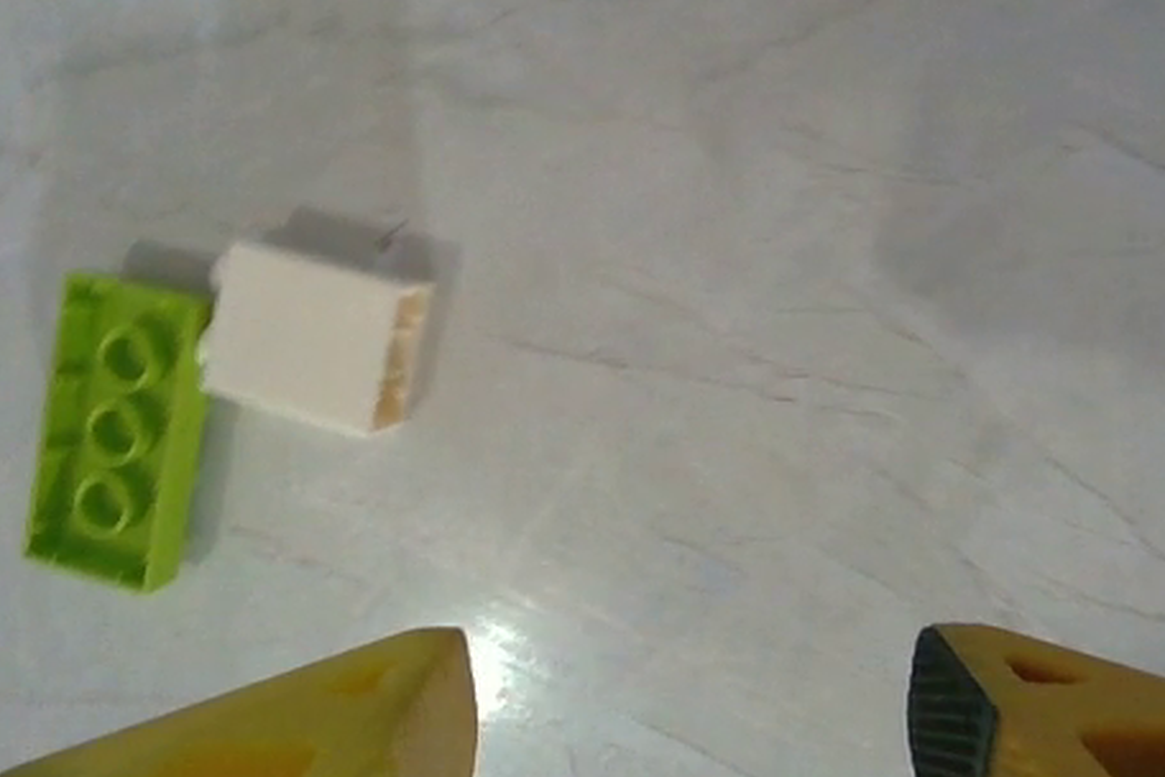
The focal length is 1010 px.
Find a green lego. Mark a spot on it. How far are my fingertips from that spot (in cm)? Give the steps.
Where the fingertips would meet: pixel (693, 681), depth: about 9.3 cm
Green lego: pixel (123, 412), depth: about 21.5 cm
Forward = object depth - fingertip depth = 21.5 - 9.3 = 12.2 cm
Right of the fingertips: about -12.1 cm
Down from the fingertips: about -1.1 cm
Straight-line distance = sqrt(forward^2 + right^2 + down^2) = sqrt(12.2^2 + (-12.1)^2 + (-1.1)^2) = 17.2 cm
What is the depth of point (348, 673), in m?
0.080
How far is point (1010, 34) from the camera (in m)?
0.187
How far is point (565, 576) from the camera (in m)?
0.207
